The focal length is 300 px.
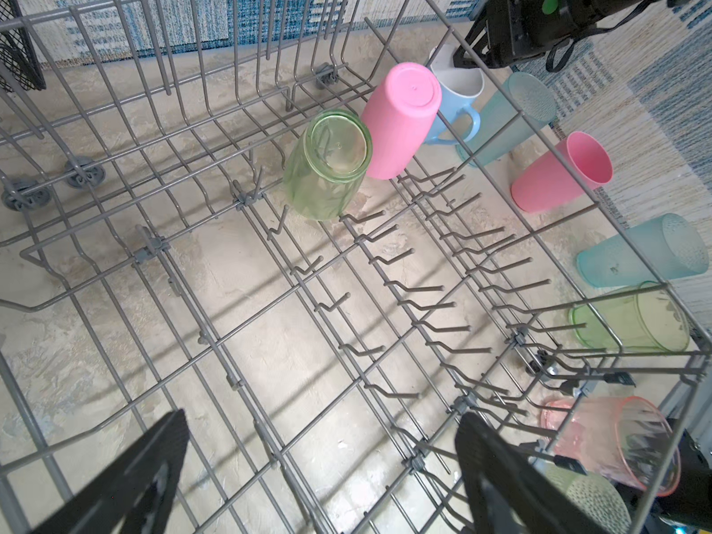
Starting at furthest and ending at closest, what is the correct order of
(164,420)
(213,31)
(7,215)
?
(213,31) → (7,215) → (164,420)

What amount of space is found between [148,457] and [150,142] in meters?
0.34

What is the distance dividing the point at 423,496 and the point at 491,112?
0.46 meters

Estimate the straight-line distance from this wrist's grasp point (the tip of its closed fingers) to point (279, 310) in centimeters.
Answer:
24.4

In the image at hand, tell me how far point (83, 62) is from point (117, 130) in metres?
0.12

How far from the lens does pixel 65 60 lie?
32.5 centimetres

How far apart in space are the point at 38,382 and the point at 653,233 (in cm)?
71.1

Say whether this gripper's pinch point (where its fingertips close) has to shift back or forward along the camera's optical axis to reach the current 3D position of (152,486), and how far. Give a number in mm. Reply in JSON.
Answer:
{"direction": "back", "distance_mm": 25}

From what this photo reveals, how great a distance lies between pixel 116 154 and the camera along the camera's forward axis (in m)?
0.29

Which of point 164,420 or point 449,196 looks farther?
point 449,196

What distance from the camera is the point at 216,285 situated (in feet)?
1.01

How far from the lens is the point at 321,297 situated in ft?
1.14

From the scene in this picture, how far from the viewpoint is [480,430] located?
92mm

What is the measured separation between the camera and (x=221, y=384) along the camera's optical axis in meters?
0.29

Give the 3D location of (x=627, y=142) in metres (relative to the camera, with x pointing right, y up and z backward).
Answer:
(0.481, 0.210, -0.593)

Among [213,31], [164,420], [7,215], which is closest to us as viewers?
[164,420]

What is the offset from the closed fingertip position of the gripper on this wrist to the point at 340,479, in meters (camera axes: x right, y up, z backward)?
(-0.005, -0.152, -0.211)

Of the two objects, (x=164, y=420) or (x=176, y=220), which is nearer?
(x=164, y=420)

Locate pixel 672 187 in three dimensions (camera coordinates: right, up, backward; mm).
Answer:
(529, 127, -572)

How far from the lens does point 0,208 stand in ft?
0.83

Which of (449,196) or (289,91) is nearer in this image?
(289,91)

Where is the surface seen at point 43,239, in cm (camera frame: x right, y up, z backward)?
(-31.1, 2.5, -26.1)

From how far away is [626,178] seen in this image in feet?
2.01

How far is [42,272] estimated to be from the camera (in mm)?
255

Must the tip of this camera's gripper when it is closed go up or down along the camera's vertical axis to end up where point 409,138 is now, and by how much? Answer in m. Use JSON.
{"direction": "up", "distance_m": 0.171}

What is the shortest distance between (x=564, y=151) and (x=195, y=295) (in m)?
0.50

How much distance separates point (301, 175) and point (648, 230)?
473 millimetres
